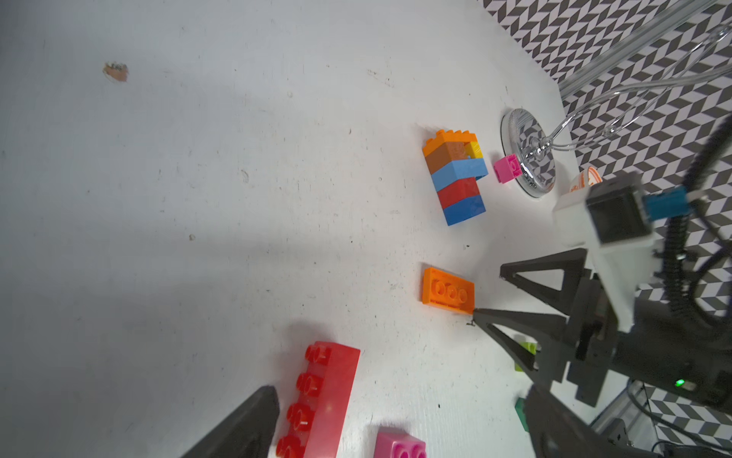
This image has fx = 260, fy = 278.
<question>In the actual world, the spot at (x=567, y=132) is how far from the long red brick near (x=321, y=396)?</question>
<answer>Around 806 millimeters.</answer>
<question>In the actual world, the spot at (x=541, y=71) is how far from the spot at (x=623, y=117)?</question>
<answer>Around 224 millimeters.</answer>
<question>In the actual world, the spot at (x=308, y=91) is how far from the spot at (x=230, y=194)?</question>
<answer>Around 114 millimeters.</answer>
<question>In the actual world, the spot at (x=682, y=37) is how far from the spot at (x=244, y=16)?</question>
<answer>Around 891 millimeters.</answer>
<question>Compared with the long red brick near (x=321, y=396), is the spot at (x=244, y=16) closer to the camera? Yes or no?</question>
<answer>No.</answer>
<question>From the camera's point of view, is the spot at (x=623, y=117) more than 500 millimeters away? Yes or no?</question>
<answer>Yes.</answer>
